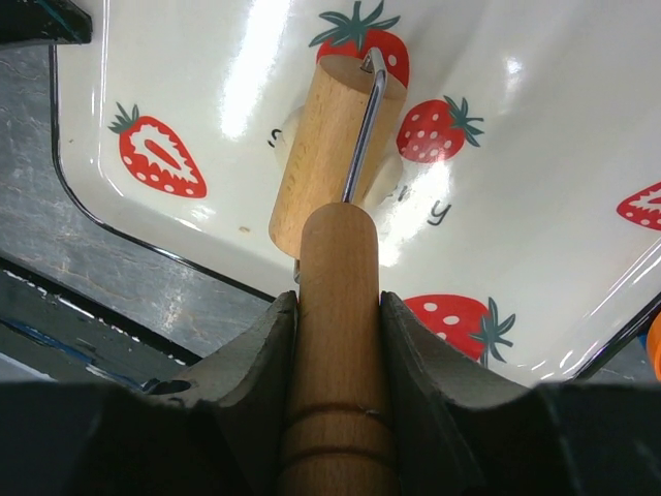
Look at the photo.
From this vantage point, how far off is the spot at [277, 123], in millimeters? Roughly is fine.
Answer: It's about 244 mm away.
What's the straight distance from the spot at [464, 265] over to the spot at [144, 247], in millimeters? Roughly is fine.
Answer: Estimated: 222 mm.
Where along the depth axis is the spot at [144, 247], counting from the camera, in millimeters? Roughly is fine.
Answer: I'd estimate 323 mm.
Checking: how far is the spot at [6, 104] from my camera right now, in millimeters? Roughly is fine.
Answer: It's about 285 mm away.
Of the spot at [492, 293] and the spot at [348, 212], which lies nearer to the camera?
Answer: The spot at [348, 212], by the look of it.
